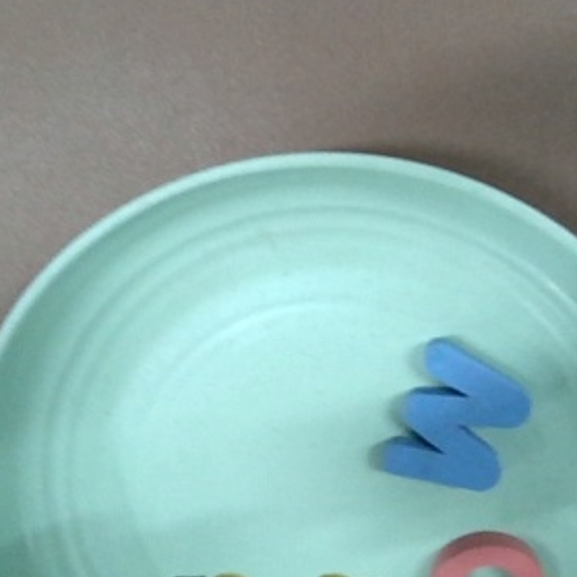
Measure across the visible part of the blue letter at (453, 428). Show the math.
Actual span: about 3.6 cm
Opposite edges: (430, 480), (485, 362)
Span in pixels = sqrt((485 - 430)^2 + (480 - 362)^2) = 130 px
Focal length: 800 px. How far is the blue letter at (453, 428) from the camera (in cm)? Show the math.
Distance from the camera = focal length * actual span / span in pixels = 800 * 3.6 / 130 = 22.2 cm
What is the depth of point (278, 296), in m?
0.217
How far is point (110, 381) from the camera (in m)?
0.226
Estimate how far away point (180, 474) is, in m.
0.233
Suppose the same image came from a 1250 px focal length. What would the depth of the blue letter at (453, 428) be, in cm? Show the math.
Distance from the camera = focal length * actual span / span in pixels = 1250 * 3.6 / 130 = 34.6 cm
